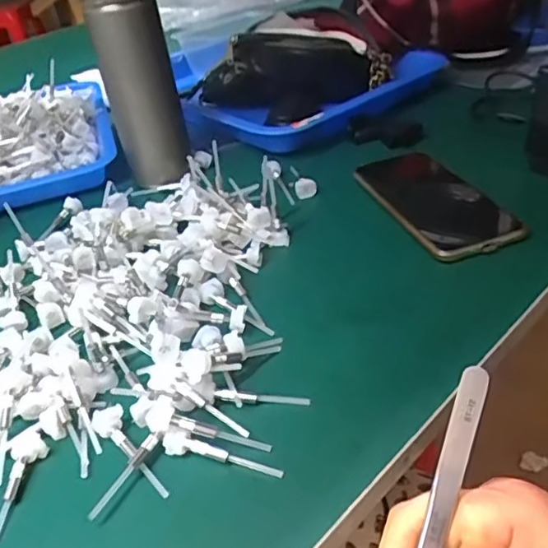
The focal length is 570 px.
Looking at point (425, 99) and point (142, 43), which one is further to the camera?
point (425, 99)

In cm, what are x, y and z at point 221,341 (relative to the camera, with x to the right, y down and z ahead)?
(-3.3, 4.3, 36.6)

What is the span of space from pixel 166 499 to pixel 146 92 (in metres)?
0.39

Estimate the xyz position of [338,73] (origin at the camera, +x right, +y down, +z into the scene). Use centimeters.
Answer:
(7.0, -21.8, 62.5)

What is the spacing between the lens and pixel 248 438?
31.6 centimetres

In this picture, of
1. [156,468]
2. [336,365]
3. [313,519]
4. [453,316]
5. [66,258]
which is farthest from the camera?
[66,258]

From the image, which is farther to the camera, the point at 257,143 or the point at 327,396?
the point at 257,143

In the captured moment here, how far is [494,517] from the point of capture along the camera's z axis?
0.21 meters

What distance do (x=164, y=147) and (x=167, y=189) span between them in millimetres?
45

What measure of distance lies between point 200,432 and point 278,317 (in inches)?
4.40

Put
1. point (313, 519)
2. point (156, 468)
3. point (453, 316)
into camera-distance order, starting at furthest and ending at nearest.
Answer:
point (453, 316) → point (156, 468) → point (313, 519)

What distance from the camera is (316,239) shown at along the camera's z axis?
0.48 meters

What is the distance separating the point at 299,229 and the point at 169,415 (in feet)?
0.73

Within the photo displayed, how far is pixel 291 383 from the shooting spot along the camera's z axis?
0.35 meters

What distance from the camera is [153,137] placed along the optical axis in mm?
569

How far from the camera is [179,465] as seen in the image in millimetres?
309

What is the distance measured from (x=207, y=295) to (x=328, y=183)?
0.18 m

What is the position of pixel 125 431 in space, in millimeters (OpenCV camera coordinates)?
(-87, 92, 335)

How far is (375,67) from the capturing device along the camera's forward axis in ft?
2.08

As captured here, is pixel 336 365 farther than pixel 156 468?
Yes

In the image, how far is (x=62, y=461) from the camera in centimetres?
32.7

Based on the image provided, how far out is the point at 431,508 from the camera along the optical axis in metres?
0.22

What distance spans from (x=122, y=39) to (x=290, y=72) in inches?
7.55
